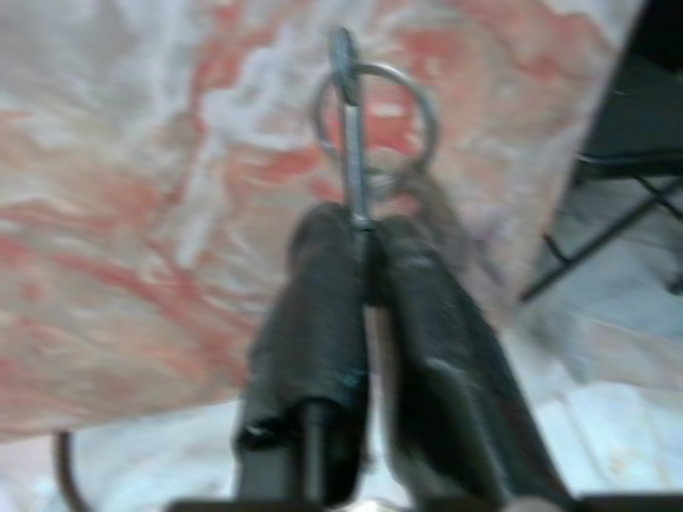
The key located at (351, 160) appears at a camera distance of 9.9 centimetres.
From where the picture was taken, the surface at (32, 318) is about 38.0 centimetres away.
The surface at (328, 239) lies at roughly 8.3 centimetres from the camera.
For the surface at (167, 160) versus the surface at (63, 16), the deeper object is the surface at (167, 160).
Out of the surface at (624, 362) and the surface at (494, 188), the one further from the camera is the surface at (624, 362).
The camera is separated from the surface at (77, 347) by 41.3 centimetres.
